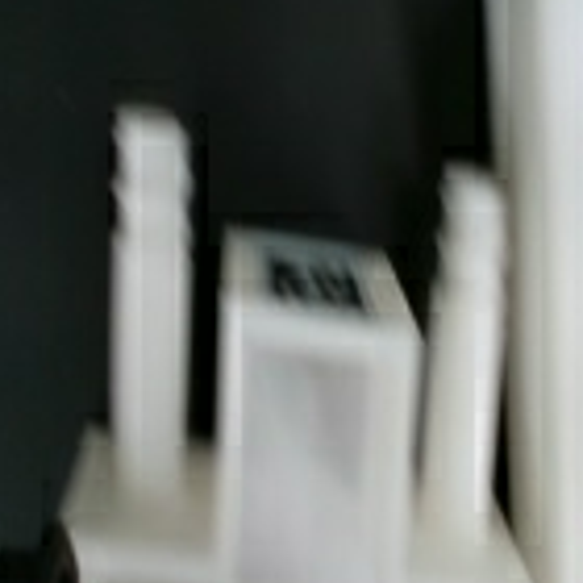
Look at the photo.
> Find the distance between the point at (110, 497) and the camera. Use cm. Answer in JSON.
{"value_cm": 14.4}
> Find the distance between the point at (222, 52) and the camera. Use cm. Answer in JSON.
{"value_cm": 14.9}
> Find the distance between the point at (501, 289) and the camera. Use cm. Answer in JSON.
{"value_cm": 15.5}
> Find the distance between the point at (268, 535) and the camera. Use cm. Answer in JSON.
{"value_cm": 16.8}
